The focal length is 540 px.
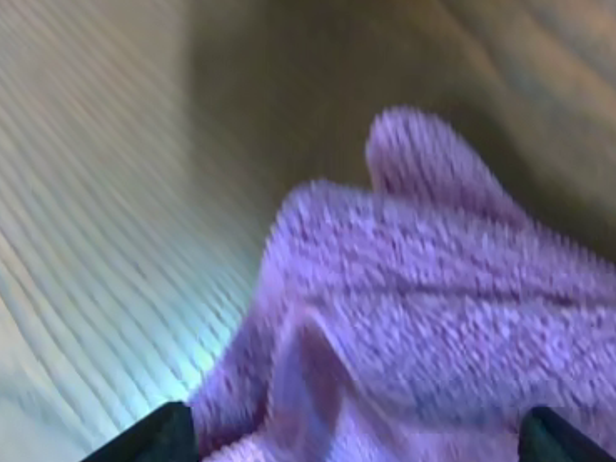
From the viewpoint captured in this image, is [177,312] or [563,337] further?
[177,312]

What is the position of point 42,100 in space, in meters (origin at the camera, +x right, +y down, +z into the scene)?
(-0.104, -0.051, 0.223)

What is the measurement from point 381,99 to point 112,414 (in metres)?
0.142

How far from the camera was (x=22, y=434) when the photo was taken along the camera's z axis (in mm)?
204

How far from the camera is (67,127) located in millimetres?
217

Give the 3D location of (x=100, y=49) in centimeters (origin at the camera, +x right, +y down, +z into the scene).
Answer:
(-7.9, -7.0, 21.8)

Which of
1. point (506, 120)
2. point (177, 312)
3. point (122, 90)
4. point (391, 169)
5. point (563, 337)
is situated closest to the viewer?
point (563, 337)

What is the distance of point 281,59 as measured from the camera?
192mm

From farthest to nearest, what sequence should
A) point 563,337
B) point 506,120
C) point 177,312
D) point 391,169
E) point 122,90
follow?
point 122,90 → point 177,312 → point 506,120 → point 391,169 → point 563,337

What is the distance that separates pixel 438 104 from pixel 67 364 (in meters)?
0.159

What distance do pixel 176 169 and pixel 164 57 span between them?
0.044 m

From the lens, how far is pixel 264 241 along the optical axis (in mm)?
184

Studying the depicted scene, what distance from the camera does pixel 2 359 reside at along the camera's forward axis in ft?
0.693

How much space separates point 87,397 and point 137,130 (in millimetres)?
98

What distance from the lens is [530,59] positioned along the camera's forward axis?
16.4 cm

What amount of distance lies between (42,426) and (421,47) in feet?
0.617

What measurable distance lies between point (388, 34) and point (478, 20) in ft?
0.096

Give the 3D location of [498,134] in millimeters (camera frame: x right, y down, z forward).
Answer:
(59, -30, 164)

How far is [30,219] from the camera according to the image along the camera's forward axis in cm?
21.7

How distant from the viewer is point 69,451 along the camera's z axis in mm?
196

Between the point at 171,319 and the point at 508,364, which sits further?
the point at 171,319

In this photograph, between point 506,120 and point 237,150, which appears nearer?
point 506,120

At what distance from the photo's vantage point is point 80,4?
224 mm
